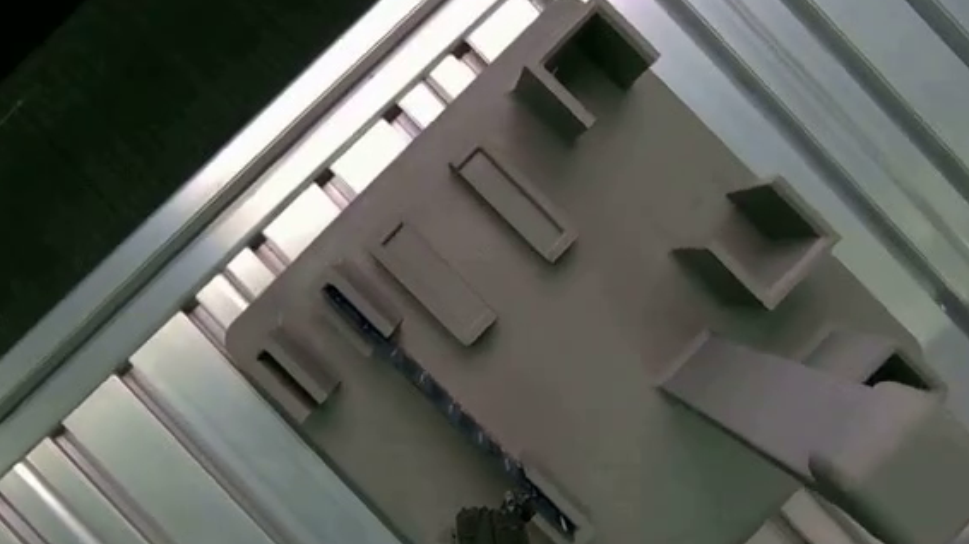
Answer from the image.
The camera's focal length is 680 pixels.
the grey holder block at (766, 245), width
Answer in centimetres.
5.0 centimetres
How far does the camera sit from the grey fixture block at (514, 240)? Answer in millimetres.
282 millimetres
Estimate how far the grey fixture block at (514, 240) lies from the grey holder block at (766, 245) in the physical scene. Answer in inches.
4.1 inches
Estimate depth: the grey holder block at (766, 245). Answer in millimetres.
278 millimetres
